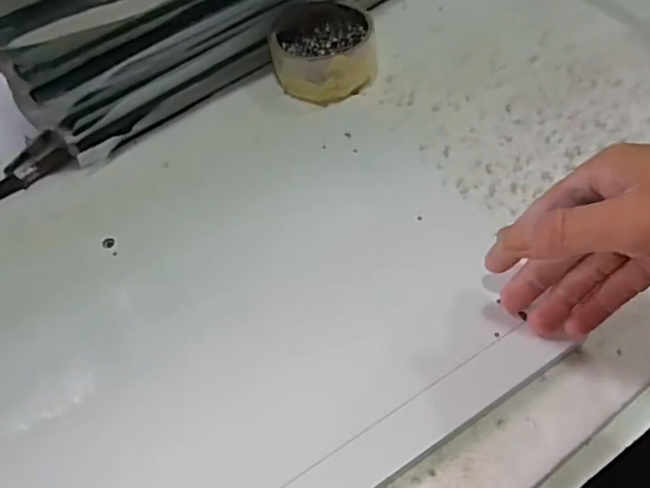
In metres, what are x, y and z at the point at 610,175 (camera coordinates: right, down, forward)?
(0.135, -0.032, 0.276)

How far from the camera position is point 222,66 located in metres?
0.521

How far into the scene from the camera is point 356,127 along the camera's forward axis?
18.60 inches

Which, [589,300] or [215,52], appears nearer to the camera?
[589,300]

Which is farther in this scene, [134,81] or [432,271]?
[134,81]

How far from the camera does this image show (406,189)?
0.428 meters

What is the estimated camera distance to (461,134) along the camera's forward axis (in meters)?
0.468

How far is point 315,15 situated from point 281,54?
0.198 feet

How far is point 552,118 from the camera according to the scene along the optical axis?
1.541 feet

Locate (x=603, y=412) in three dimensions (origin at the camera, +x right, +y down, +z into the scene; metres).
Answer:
(0.161, 0.097, 0.328)

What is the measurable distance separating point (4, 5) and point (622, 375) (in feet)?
1.446

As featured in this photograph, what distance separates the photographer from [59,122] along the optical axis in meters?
0.465

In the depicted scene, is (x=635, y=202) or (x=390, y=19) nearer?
(x=635, y=202)

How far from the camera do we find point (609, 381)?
0.338 meters

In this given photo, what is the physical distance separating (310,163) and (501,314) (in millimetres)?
182

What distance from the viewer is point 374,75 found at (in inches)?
20.22

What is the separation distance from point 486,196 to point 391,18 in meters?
0.231

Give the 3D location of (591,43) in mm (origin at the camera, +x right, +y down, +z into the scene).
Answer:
(232, -173, 516)

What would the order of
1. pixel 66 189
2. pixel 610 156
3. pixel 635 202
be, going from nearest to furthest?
pixel 635 202, pixel 610 156, pixel 66 189

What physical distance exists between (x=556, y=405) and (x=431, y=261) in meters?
0.117

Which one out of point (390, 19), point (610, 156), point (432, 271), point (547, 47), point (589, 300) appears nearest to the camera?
point (610, 156)

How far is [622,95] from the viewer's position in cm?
47.7

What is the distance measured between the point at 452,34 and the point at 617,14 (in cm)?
15.2
